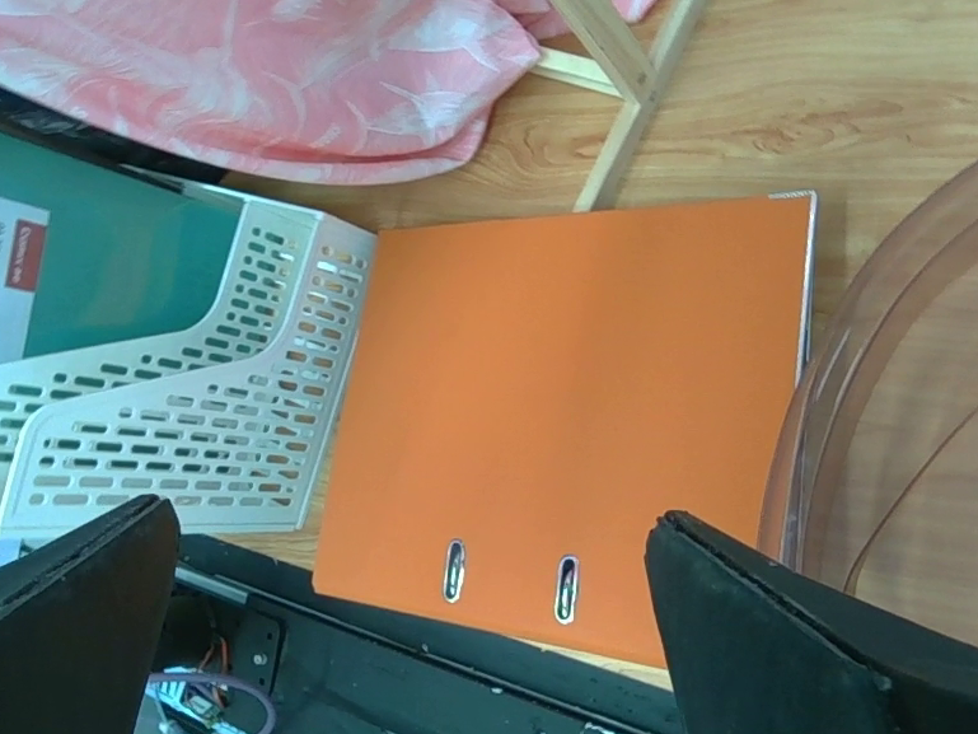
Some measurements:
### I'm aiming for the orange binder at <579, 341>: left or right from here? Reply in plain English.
To bring the tool in line with the orange binder at <579, 341>, nudge it right.

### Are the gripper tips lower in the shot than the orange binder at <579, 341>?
Yes.

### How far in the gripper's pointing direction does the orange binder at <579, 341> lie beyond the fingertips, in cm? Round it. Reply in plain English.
To be level with the orange binder at <579, 341>, the gripper must still advance 30 centimetres.

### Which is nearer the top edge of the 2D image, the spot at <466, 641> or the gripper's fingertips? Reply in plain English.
The gripper's fingertips are nearer the top of the 2D image than the spot at <466, 641>.

